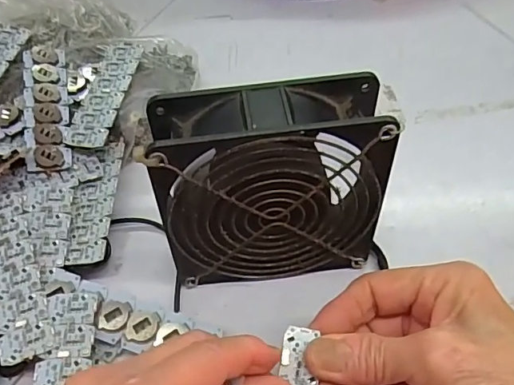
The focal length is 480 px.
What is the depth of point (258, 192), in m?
0.25
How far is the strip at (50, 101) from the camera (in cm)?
34.5
